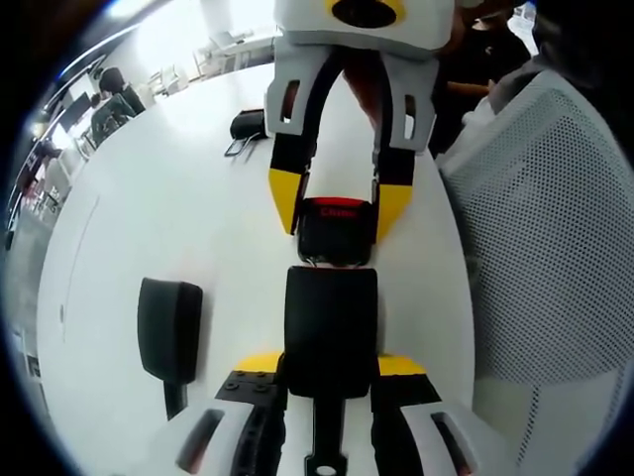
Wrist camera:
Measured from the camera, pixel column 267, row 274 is 0.14 m away.
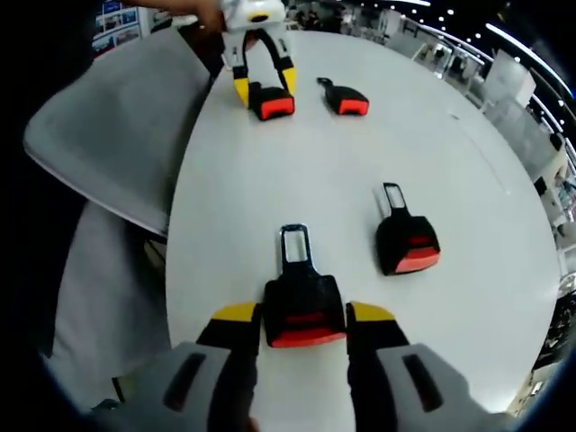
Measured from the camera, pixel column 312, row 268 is 0.13 m away.
